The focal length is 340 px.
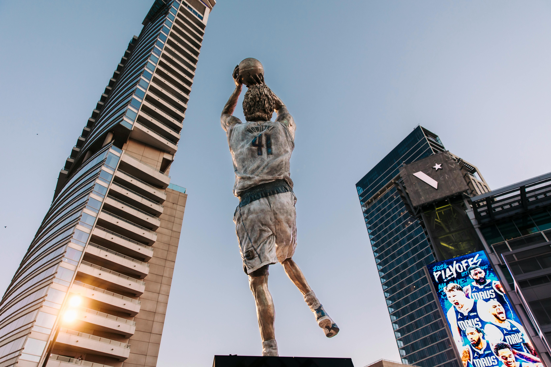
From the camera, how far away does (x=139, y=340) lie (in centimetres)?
3391

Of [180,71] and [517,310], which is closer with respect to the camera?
[517,310]

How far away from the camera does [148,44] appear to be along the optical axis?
58.2 metres

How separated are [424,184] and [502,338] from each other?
18.4 metres

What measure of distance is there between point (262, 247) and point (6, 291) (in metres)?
50.2

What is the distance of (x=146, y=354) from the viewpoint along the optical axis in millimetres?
33469

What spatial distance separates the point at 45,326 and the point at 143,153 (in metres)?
25.0

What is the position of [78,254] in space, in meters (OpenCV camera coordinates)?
(-18.67, 6.70, 32.25)

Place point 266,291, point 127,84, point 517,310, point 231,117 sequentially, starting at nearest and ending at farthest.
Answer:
point 266,291 → point 231,117 → point 517,310 → point 127,84

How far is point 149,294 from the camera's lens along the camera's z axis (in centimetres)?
3706

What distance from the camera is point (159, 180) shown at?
43.9 meters

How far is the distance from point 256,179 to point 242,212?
1.15 ft

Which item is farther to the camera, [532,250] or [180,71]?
[180,71]

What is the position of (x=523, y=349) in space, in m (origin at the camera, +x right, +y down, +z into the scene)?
(19.30, 12.94, 26.47)

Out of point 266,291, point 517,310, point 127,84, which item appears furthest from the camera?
point 127,84

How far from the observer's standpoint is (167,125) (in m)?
50.9

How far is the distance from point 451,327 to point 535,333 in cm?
626

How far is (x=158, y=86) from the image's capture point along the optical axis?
52.0 m

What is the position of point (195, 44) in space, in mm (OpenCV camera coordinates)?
(-14685, -25389, 62250)

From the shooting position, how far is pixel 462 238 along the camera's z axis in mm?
36156

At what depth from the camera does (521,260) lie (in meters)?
30.6

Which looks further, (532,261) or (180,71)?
(180,71)

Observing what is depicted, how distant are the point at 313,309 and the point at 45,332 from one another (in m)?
32.8
